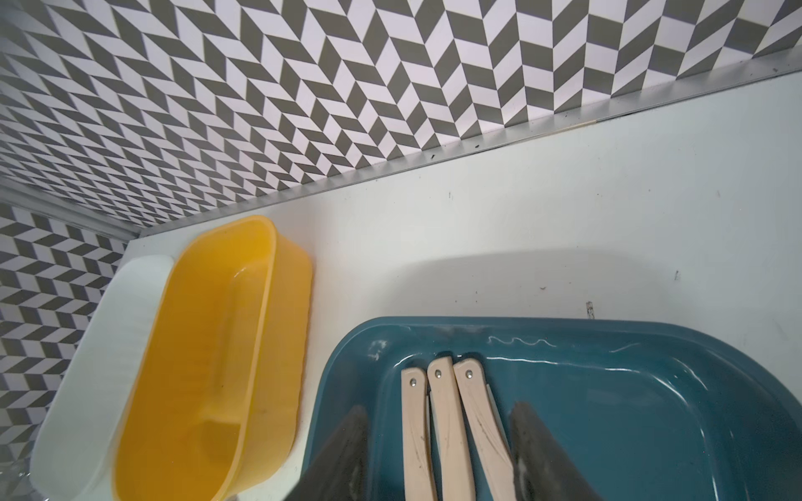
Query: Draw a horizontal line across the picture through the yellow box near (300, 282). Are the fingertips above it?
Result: no
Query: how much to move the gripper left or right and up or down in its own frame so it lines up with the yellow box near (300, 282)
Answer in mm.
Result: left 120 millimeters / down 66 millimeters
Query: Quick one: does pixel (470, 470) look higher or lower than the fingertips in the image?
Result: lower
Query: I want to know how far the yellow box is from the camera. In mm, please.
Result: 292 millimeters
